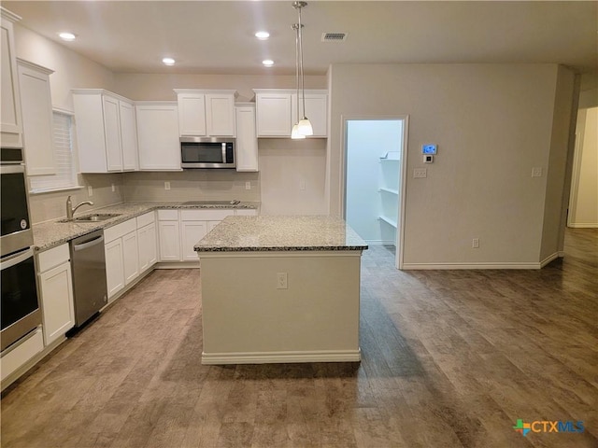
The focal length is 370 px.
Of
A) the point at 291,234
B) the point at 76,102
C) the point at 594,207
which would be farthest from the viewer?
the point at 594,207

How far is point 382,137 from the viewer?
649 cm

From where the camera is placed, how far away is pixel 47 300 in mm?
2766

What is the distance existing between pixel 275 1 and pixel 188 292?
10.1 ft

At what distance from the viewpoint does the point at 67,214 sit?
3.90 m

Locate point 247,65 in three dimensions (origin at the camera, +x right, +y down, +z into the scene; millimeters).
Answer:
(-671, -2049, 4820)

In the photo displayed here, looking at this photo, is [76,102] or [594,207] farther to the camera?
[594,207]

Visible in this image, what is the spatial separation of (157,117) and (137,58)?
80 cm

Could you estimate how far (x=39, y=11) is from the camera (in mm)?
3068

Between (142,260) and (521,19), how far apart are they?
15.2 ft

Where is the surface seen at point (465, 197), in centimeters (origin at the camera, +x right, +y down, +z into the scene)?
(223, -36, 497)

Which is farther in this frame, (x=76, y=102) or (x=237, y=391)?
(x=76, y=102)

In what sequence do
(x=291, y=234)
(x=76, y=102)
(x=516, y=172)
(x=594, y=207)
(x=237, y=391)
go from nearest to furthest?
(x=237, y=391) < (x=291, y=234) < (x=76, y=102) < (x=516, y=172) < (x=594, y=207)

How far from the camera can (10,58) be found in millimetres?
2486

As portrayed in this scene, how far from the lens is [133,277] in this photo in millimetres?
4340

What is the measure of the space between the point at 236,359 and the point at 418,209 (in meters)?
3.24

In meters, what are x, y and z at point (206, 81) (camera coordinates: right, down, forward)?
(-1.32, -2.03, 5.31)

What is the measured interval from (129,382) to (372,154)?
206 inches

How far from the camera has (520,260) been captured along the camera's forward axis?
5.12 meters

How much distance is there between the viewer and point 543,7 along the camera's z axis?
296 cm

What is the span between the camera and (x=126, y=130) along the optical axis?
4.84 meters

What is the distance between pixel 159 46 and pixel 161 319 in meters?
2.83

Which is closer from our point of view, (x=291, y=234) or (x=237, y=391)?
(x=237, y=391)
